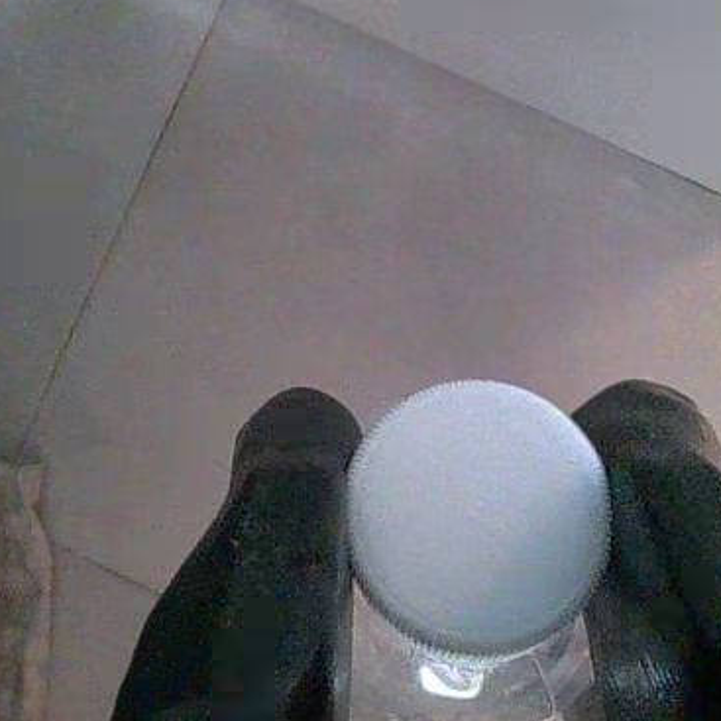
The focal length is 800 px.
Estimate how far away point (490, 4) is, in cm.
50.1
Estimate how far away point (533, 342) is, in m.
0.66
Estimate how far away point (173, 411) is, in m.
0.69
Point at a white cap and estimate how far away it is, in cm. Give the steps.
Location: (476, 484)
Opposite edges: (478, 382), (478, 655)
Span in pixels = 655 - 382 = 273 px
Real span: about 2.7 cm
Depth = focal length * real span / span in pixels = 800 * 2.7 / 273 = 7.9 cm
